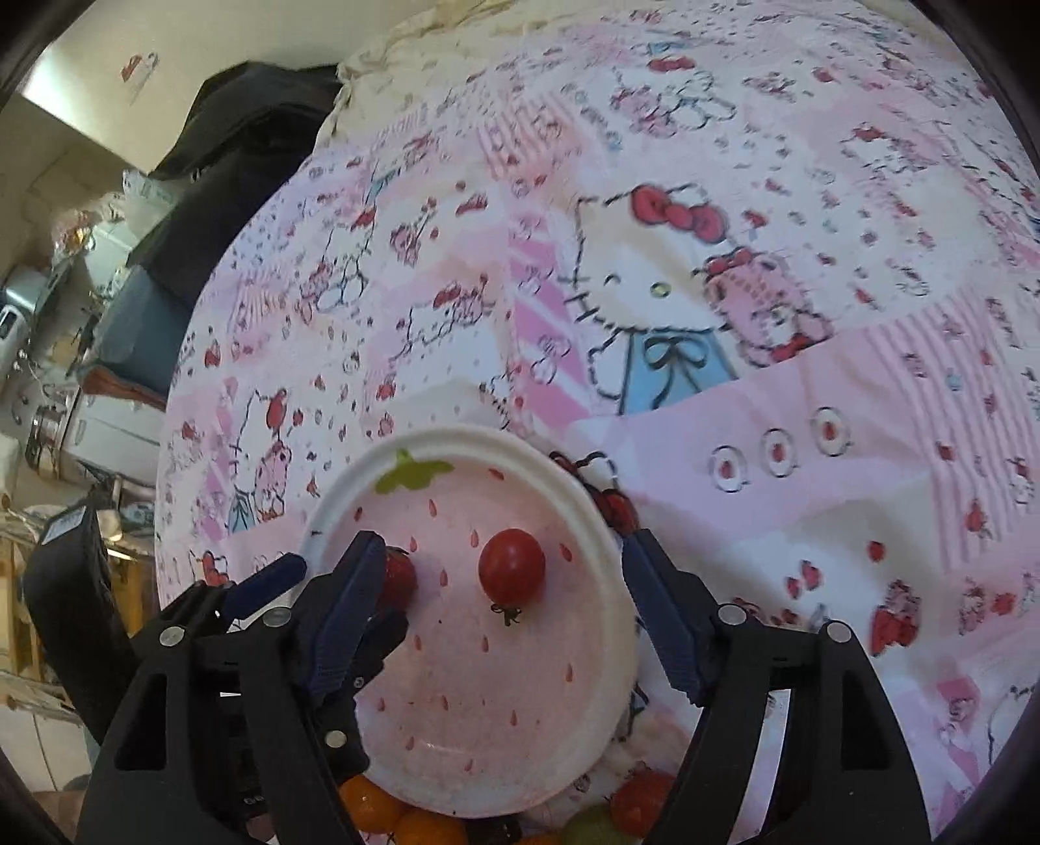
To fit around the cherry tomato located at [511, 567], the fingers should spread 0.028 meters.
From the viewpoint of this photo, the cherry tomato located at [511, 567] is 0.157 meters away.
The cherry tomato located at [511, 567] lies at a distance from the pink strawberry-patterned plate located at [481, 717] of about 0.086 meters.
